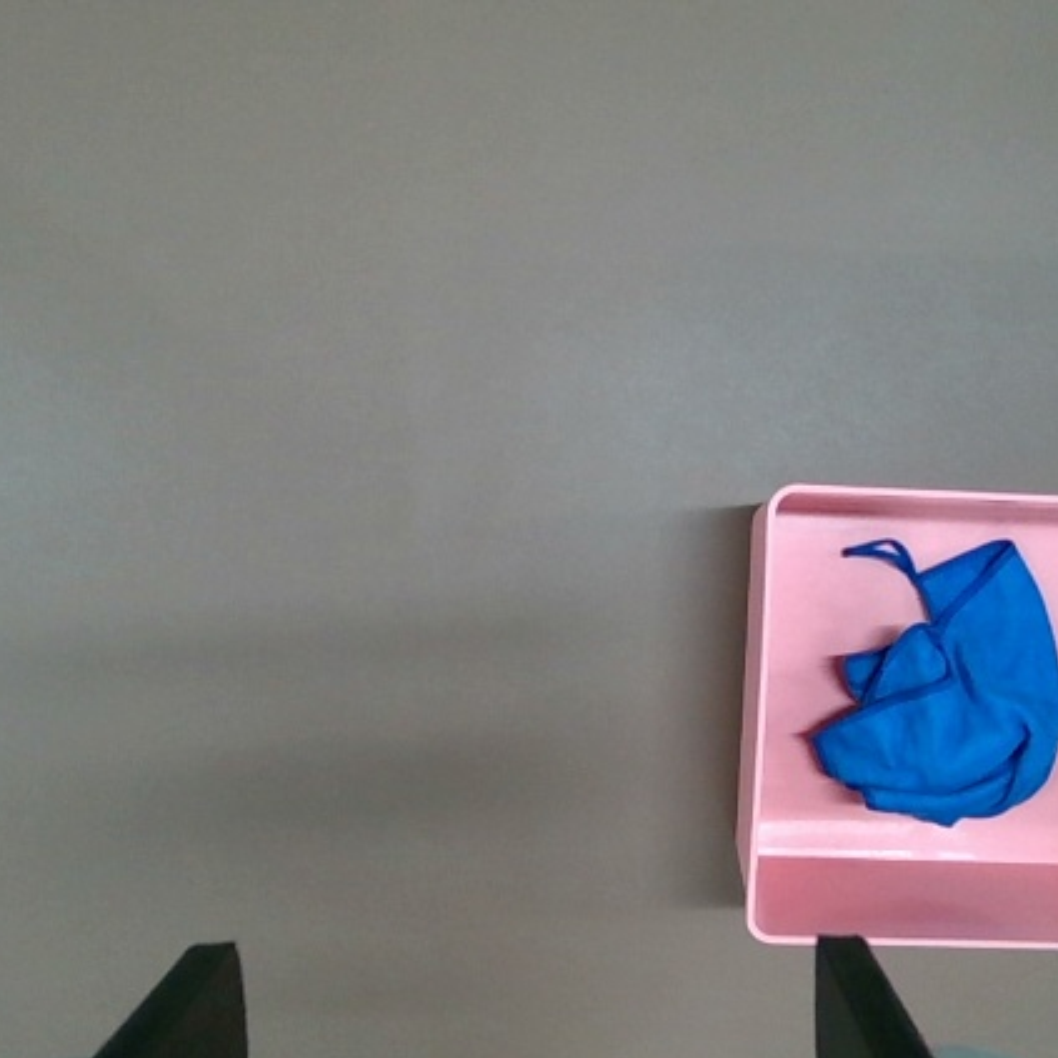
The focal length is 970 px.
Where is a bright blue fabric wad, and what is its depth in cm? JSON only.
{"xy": [951, 736], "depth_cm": 55.6}
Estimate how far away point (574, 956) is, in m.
0.623
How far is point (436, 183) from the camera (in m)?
0.571
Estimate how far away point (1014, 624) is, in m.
0.581
